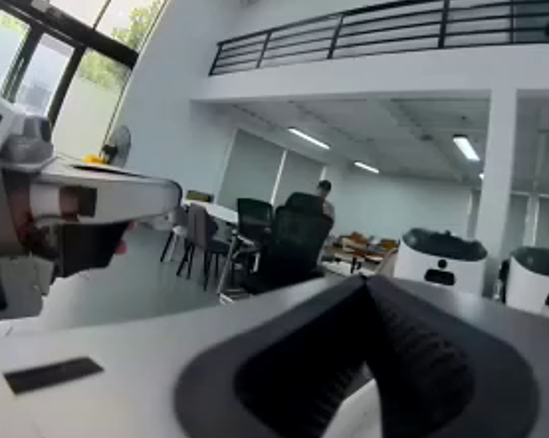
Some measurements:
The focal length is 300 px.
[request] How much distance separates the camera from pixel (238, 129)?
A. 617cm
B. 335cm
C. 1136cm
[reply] A
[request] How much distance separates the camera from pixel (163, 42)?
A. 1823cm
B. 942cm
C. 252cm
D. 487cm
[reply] D
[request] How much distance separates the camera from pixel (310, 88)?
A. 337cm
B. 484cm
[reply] A
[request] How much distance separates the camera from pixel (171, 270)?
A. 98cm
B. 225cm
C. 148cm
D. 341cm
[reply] D
